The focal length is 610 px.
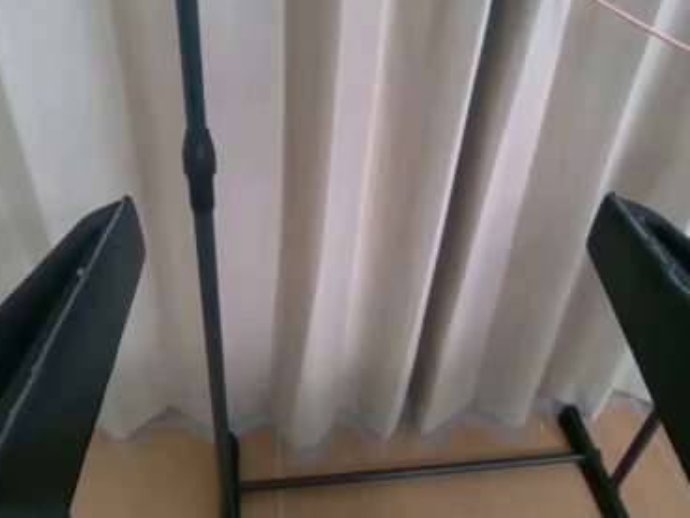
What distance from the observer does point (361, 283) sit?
111.2 cm

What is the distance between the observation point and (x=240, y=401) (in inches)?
49.43

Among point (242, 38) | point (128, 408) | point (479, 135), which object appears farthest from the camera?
point (128, 408)

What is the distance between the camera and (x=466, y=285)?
1035 millimetres

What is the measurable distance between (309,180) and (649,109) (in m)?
0.532

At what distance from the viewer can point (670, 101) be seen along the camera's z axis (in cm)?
92.7

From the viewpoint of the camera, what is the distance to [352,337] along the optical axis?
118.8 centimetres

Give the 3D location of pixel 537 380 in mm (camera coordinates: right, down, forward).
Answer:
(382, 240, 1239)

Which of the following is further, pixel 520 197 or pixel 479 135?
pixel 520 197

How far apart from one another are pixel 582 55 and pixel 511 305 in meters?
0.482

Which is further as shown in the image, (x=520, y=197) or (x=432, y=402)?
(x=432, y=402)

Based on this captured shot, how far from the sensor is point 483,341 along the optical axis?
1.219m

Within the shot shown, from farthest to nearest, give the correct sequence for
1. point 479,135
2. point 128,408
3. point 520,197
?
point 128,408
point 520,197
point 479,135

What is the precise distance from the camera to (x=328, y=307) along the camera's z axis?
106.2 centimetres

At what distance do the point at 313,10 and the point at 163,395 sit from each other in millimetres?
870

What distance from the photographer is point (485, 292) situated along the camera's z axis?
1.104 metres

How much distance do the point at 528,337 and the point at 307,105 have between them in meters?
0.639

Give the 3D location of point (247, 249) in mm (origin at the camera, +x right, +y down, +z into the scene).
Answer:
(-157, -16, 998)

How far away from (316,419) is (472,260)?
0.483 metres

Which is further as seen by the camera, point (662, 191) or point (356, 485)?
point (356, 485)

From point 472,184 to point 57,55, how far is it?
23.16 inches

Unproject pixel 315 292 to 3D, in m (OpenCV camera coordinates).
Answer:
(-0.048, 0.053, 1.002)

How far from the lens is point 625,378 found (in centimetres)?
140.2
